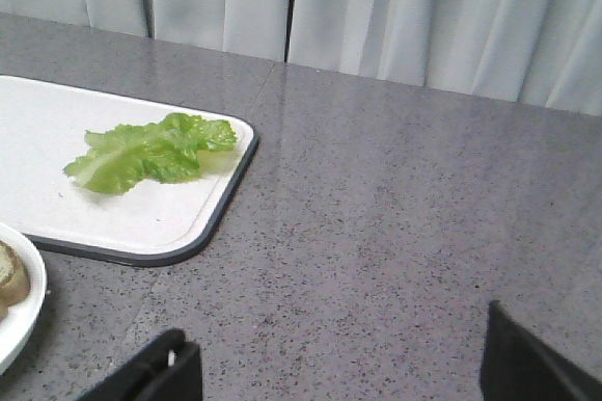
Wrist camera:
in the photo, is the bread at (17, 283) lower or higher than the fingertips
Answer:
The bread at (17, 283) is higher in the photo.
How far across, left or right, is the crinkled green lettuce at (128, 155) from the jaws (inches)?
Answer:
Something like 7.0 in left.
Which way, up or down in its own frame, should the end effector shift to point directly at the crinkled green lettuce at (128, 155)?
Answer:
It's down in the gripper's frame.
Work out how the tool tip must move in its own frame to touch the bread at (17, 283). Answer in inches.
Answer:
Shift 7.6 in left, 2.9 in down and 7.2 in forward.
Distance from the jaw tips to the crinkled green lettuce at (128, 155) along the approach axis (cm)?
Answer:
33.4 cm ahead.
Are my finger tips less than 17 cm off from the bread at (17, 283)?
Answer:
no
